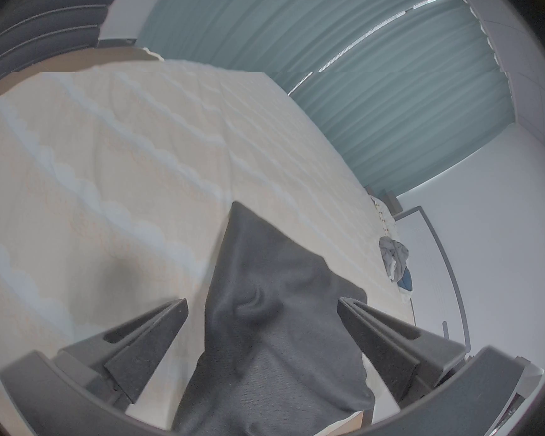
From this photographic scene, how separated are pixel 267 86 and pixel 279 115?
0.354m

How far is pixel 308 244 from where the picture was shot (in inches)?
9.97

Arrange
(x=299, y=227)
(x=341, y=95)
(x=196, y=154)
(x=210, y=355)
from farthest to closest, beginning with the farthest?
(x=341, y=95), (x=299, y=227), (x=196, y=154), (x=210, y=355)

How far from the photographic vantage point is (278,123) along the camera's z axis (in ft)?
1.411

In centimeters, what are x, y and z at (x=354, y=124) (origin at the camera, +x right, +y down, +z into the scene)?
(75.7, -85.5, 130.2)

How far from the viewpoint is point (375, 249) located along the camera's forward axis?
25.46 inches

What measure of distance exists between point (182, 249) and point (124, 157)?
0.096 metres

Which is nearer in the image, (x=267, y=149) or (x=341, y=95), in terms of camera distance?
(x=267, y=149)

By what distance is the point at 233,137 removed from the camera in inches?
9.12

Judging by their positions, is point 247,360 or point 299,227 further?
point 299,227

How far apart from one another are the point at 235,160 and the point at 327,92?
1.453m

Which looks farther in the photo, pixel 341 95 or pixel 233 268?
pixel 341 95

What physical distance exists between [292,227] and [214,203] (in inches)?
4.85

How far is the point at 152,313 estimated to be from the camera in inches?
2.39

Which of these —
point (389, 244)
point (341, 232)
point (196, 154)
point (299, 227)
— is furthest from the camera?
point (389, 244)

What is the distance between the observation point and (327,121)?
1333 millimetres

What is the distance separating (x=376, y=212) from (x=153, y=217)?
1.563 meters

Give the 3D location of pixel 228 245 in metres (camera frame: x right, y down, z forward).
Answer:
(-0.038, 0.024, 0.135)

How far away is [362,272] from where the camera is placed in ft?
1.321

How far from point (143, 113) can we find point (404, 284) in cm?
128.4

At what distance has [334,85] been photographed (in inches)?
42.93

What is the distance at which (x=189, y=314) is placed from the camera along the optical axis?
94 millimetres

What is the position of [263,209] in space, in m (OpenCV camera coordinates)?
(-0.012, -0.010, 0.205)
